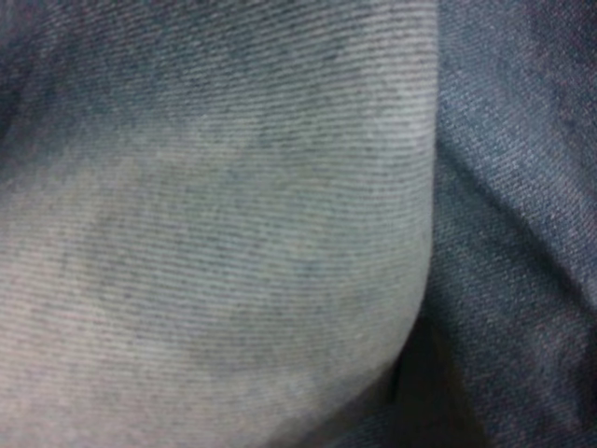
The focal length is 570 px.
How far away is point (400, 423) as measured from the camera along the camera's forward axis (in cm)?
8.6

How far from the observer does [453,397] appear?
9.3cm

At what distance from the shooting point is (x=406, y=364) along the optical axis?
4.14 inches

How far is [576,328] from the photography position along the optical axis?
0.387 ft

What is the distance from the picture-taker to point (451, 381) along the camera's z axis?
9.8cm

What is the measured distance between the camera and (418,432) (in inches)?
3.26

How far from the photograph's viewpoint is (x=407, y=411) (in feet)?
0.292

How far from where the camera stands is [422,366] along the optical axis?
0.338ft
